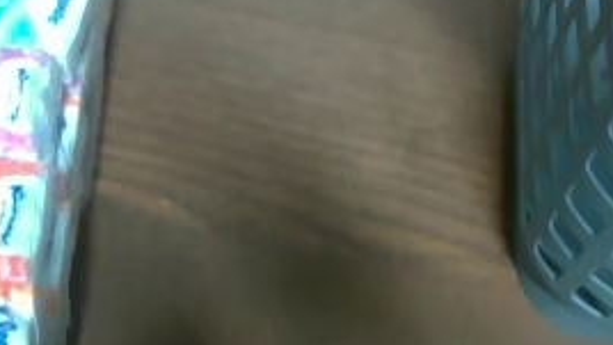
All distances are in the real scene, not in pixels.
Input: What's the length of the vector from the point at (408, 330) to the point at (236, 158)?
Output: about 12.1 centimeters
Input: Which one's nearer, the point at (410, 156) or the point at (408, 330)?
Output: the point at (408, 330)
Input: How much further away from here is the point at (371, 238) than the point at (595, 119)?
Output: about 11.5 centimeters
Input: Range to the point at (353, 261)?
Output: about 35.7 centimeters
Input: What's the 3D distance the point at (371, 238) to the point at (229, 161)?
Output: about 8.2 centimeters
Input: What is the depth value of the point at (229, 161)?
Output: about 37.9 centimeters
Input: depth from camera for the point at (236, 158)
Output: about 38.0 centimeters
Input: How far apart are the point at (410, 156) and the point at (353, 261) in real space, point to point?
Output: about 7.2 centimeters
